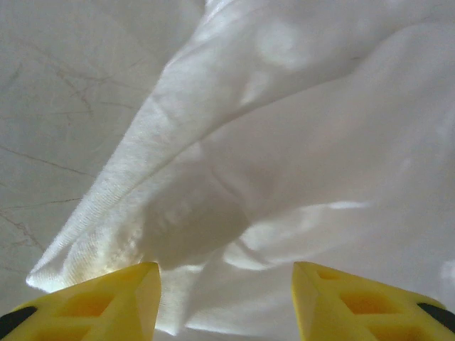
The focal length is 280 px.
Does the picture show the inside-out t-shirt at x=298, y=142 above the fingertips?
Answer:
yes
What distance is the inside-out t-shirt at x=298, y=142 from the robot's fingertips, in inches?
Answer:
2.8 in
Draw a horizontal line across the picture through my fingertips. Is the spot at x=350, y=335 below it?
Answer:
yes
